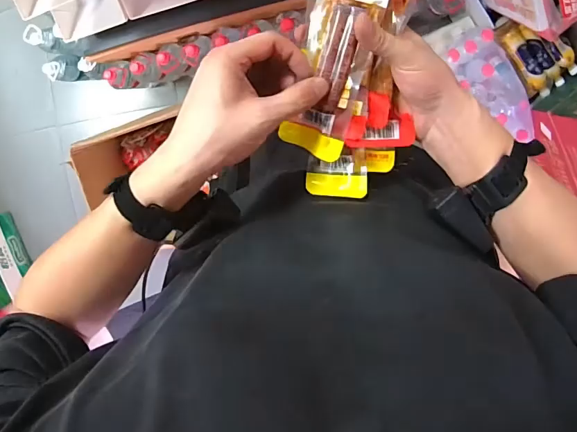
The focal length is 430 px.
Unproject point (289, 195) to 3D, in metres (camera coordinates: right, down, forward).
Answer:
(0.001, -0.020, 0.406)

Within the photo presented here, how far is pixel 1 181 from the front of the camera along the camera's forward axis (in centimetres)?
155.4

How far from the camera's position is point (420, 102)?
341 millimetres

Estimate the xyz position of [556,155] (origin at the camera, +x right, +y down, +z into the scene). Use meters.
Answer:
(0.734, -0.118, 0.989)

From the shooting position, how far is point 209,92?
303 millimetres

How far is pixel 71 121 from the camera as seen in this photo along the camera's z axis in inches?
57.18

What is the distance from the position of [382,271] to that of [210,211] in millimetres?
153

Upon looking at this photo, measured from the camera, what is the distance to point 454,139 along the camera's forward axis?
13.92 inches

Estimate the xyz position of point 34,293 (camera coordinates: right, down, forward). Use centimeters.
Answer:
(-22.7, 8.5, 34.0)

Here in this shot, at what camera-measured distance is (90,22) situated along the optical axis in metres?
0.976

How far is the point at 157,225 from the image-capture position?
0.340 metres

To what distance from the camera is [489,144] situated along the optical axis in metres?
0.341

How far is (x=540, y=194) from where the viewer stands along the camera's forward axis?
33.0cm
